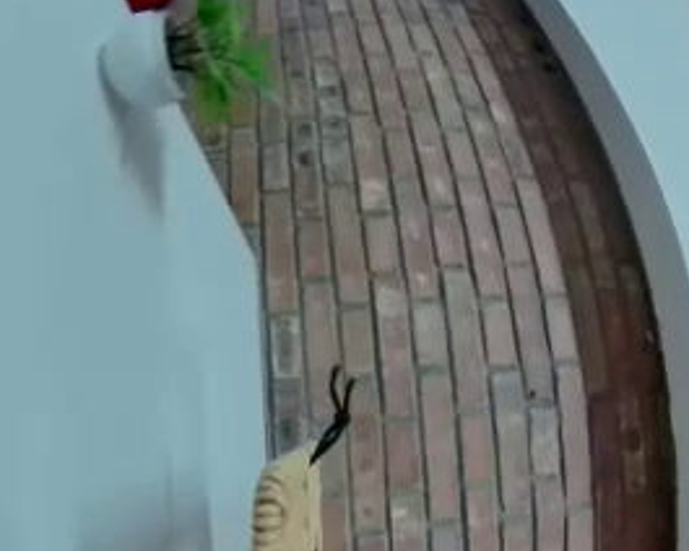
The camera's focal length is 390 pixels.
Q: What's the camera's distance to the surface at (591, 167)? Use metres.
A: The depth is 0.766 metres.
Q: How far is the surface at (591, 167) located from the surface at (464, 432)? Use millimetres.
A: It comes to 589 millimetres.
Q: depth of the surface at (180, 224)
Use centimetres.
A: It's 32.2 centimetres away.
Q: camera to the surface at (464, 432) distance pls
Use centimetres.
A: Around 55.3 centimetres.
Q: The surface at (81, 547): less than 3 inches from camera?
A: no
